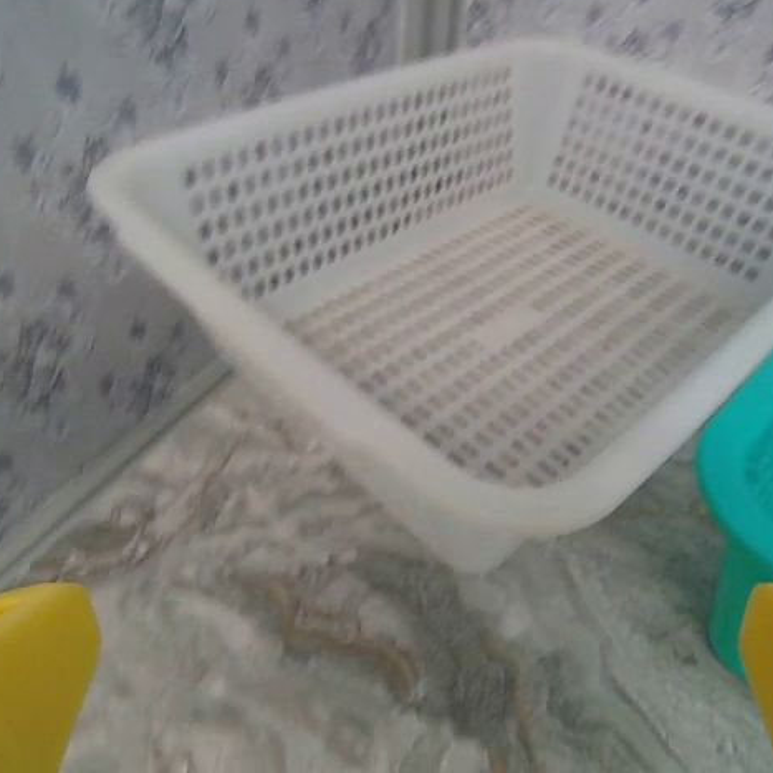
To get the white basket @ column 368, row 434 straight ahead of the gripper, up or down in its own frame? down
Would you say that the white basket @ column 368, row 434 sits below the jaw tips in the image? no
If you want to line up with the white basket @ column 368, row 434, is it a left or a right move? left
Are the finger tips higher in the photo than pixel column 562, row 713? yes
